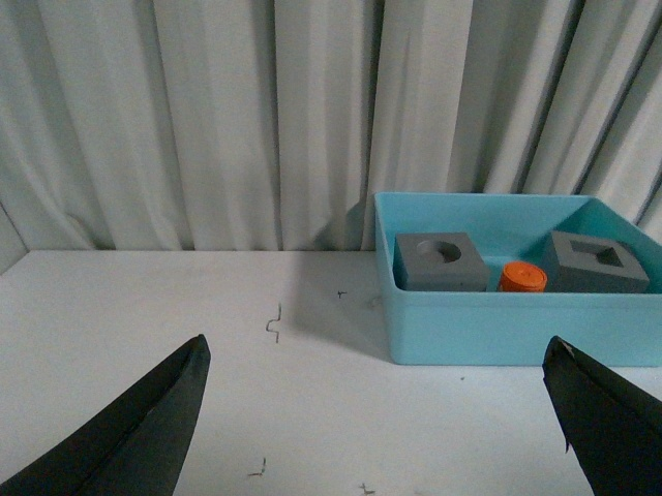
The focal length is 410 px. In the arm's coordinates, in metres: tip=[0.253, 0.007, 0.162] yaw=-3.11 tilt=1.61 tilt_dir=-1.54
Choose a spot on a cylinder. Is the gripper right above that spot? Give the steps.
Cylinder: at (523, 276)
Going straight down, the gripper lands: below the image
Offset right in the image ≈ 0.213 m
Offset up in the image ≈ 0.314 m
Image right, in the arm's axes = (cos(yaw), sin(yaw)) = (cos(-3.11), sin(-3.11)) = (-1.000, -0.032)
Image up, in the arm's axes = (-sin(yaw), cos(yaw)) = (0.032, -1.000)
Move = offset right · image right + offset up · image up = 0.213 · (-1.000, -0.032) + 0.314 · (0.032, -1.000) = (-0.203, -0.321) m
New position = tip + move = (0.253, 0.007) + (-0.203, -0.321) = (0.050, -0.314) m
Length of the move = √((-0.203)² + (-0.321)²) = 0.380 m
Lined up (within 0.02 m)? 0.380 ≥ 0.02, so no
